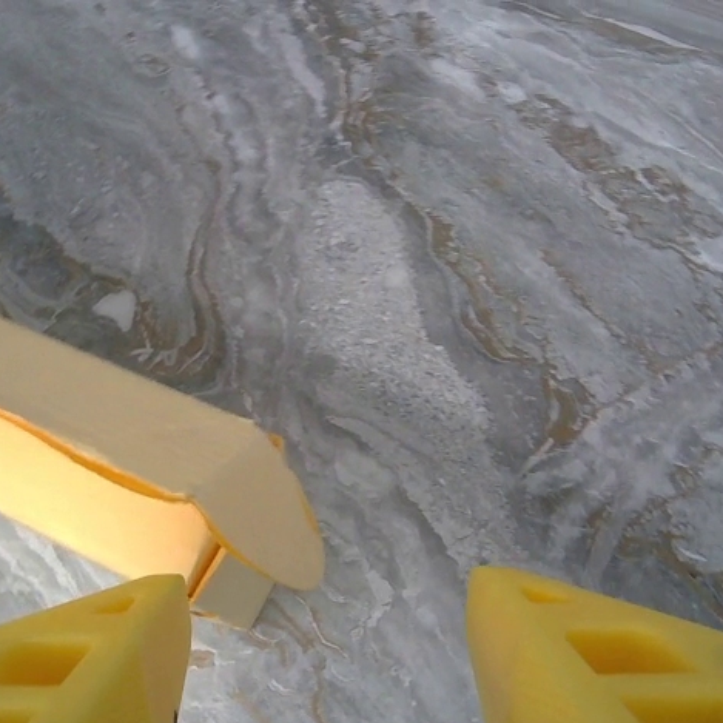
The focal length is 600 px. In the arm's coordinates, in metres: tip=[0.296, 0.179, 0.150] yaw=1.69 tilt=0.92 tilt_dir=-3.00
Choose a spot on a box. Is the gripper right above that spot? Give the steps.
Box: pixel (42, 416)
Where the gripper would land: (337, 644)
Gap right in the picture: about -0.059 m
Gap up in the picture: about 0.038 m
Picture right, in the arm's axes = (cos(yaw), sin(yaw)) = (cos(1.69), sin(1.69)) = (-0.119, 0.993)
Picture up, in the arm's axes = (-sin(yaw), cos(yaw)) = (-0.993, -0.119)
Move = gap right * picture right + gap up * picture up = -0.059 * (-0.119, 0.993) + 0.038 * (-0.993, -0.119) = (-0.031, -0.063) m
Target = tip + move = (0.296, 0.179) + (-0.031, -0.063) = (0.265, 0.116) m
Length of the move = sqrt((-0.031)^2 + (-0.063)^2) = 0.070 m
Lined up (within 0.02 m)? 0.070 >= 0.02, so no
